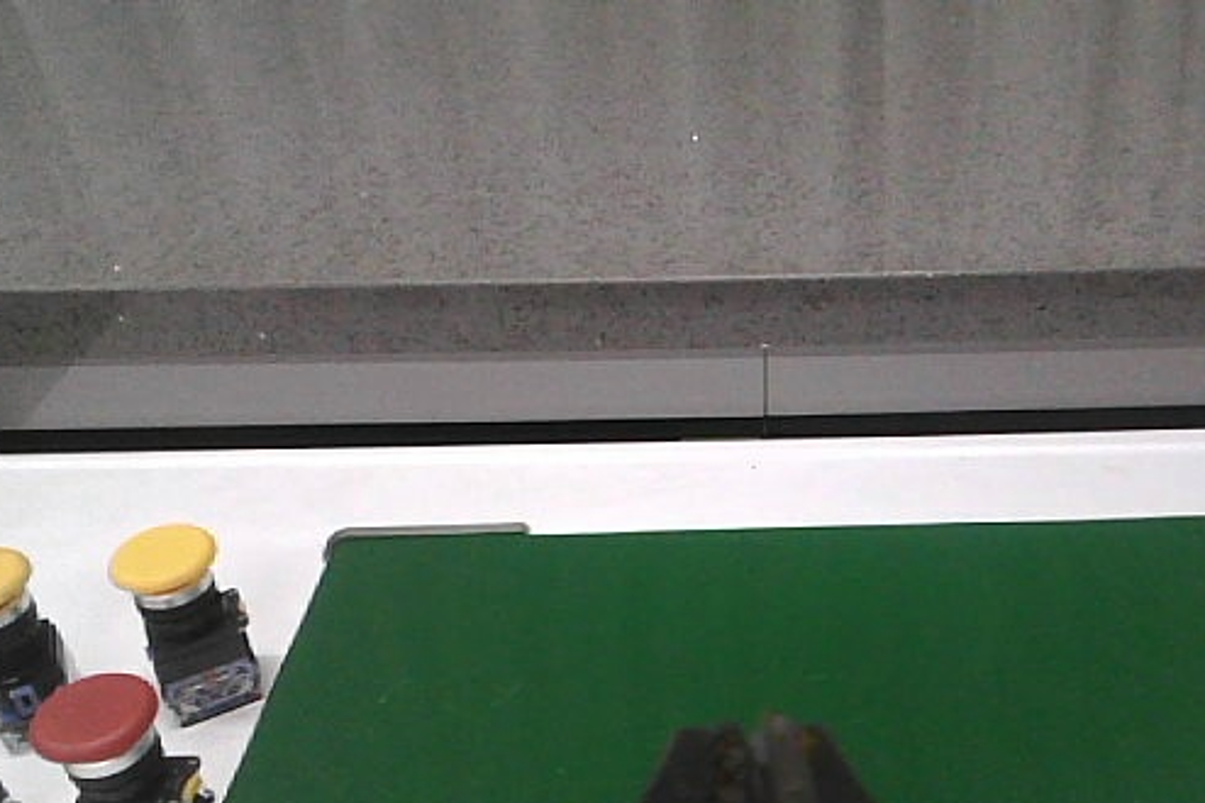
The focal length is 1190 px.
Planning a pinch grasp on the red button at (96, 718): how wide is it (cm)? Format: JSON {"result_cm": 3.8}
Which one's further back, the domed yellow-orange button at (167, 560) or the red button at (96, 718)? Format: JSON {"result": "domed yellow-orange button"}
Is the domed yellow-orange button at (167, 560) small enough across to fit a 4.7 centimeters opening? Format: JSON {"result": true}
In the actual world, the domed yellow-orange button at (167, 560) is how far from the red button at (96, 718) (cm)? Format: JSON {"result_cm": 8.3}
